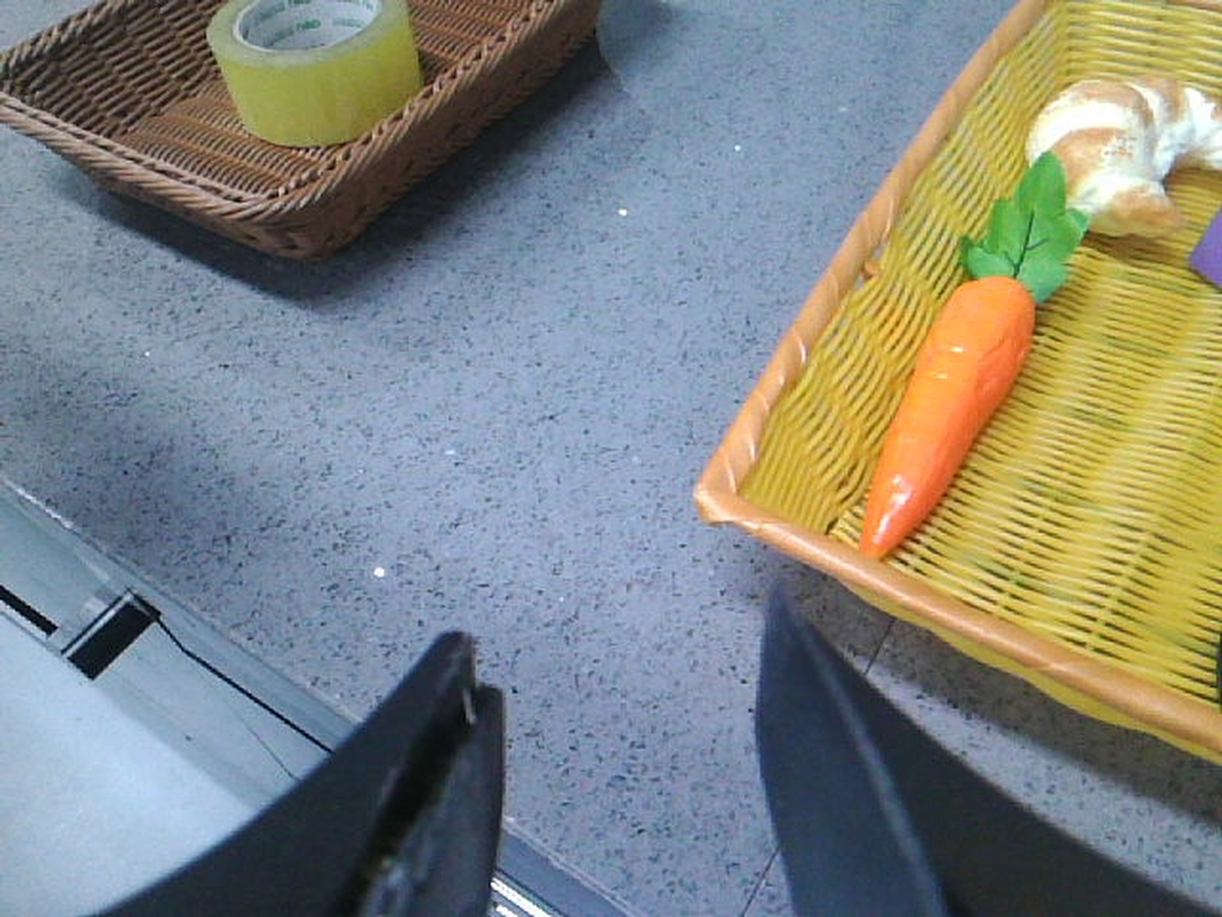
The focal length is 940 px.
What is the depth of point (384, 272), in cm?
48.4
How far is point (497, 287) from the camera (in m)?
0.47
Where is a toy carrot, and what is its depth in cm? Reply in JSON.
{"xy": [948, 407], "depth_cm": 35.7}
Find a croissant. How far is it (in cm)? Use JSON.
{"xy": [1121, 132], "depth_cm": 42.2}
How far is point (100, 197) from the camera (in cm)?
53.9
